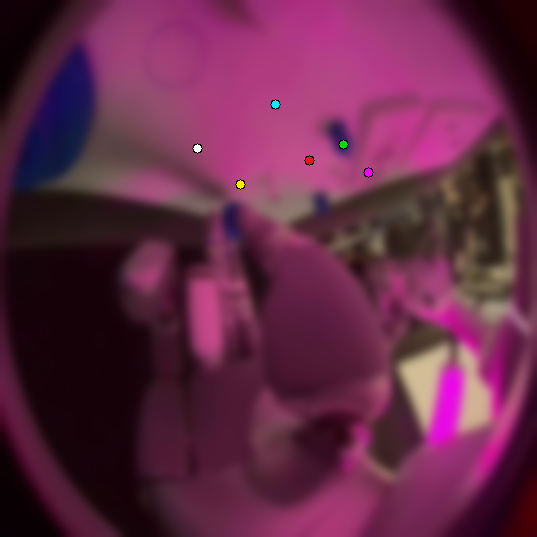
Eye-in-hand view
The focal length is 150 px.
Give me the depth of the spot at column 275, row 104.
Around 0.062 meters

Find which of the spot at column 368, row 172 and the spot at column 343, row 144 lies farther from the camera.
The spot at column 368, row 172

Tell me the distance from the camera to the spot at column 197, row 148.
Around 0.075 meters

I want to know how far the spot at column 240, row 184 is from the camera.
Around 0.127 meters

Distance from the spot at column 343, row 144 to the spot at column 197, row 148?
Around 0.095 meters

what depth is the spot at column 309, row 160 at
Around 0.117 meters

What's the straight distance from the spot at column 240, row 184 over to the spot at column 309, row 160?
Around 0.064 meters

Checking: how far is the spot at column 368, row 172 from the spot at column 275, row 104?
Around 0.132 meters

